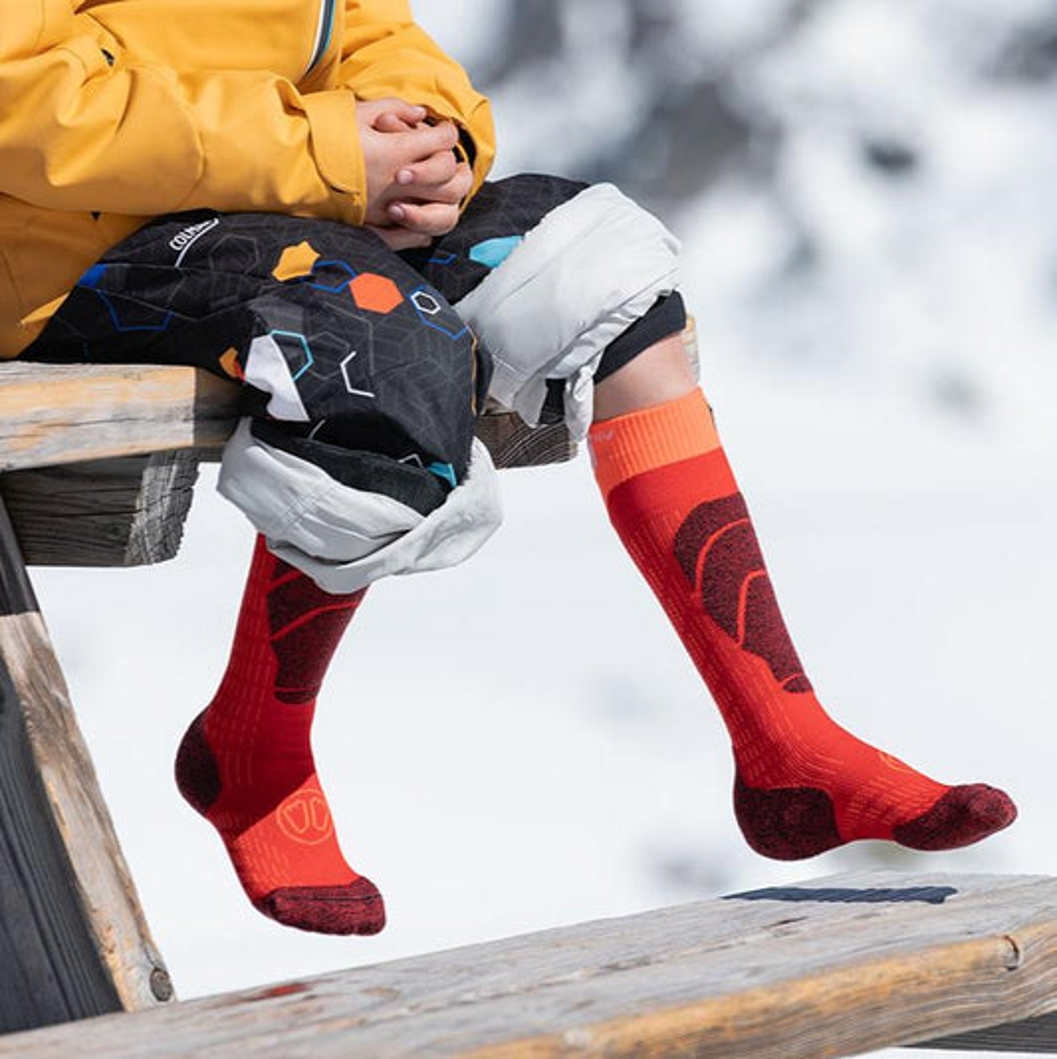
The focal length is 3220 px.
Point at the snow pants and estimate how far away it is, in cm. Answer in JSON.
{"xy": [369, 355], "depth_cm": 215.3}
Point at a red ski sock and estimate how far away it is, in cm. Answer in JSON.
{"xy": [758, 653], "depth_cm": 232.3}
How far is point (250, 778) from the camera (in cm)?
248.6
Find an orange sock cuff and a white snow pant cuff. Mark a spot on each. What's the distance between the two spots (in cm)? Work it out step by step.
Orange sock cuff: pixel (651, 439), depth: about 234.7 cm
White snow pant cuff: pixel (353, 516), depth: about 213.6 cm
Difference in the image plane: about 21.3 cm
Depth difference = 234.7 - 213.6 = 21.1 cm
Straight-line distance = sqrt(difference in the image plane^2 + depth difference^2) = sqrt(21.3^2 + 21.1^2) = 30.0 cm
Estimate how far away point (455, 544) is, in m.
2.193
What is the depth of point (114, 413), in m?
2.083
